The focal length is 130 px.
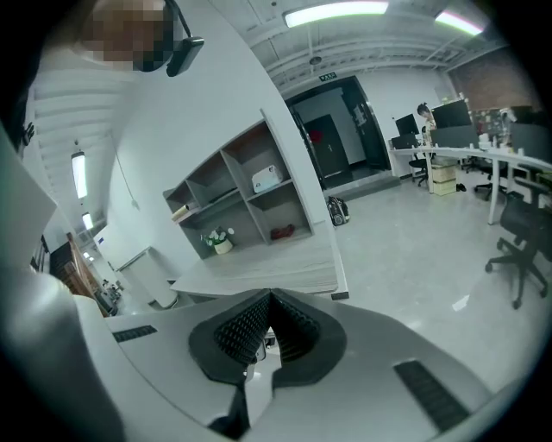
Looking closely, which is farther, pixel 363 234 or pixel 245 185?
pixel 363 234

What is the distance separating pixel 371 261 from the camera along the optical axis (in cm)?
105.9

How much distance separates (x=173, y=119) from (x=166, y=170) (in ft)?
1.27

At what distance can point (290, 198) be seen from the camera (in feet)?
2.23

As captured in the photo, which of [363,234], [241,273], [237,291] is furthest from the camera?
[363,234]

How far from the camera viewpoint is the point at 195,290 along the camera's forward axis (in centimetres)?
56.9

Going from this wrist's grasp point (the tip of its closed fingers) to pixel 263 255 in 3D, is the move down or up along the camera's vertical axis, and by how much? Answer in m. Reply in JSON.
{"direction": "down", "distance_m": 0.098}

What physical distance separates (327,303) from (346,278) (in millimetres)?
1236

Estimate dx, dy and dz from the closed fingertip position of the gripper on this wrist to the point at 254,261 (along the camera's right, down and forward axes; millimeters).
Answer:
(-90, 126, 513)

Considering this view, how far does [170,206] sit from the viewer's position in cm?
79.3

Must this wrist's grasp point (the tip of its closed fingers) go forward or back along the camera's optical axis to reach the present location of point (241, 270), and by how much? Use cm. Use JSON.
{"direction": "forward", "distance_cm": 47.4}

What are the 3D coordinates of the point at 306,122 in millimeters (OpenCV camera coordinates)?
(1056, -3299, 3500)

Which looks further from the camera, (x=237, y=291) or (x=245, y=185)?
(x=245, y=185)

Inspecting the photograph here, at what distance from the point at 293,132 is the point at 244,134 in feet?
0.76

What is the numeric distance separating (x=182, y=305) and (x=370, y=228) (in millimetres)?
2582

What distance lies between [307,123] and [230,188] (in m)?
4.37

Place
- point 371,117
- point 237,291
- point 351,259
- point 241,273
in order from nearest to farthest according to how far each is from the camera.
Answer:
1. point 237,291
2. point 241,273
3. point 351,259
4. point 371,117

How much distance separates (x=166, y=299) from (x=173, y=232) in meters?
0.94

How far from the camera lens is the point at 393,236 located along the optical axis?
1152 mm

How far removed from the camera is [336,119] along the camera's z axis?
2.96 meters

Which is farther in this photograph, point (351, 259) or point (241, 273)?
point (351, 259)

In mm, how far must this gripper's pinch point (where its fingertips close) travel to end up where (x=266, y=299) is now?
13

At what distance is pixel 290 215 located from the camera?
2.360 ft

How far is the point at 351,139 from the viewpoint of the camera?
10.143ft

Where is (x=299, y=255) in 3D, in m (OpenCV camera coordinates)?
(0.104, 0.123, 0.510)

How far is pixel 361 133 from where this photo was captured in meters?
2.65

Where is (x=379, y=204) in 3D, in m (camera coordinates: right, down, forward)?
(1.809, -0.350, 1.871)
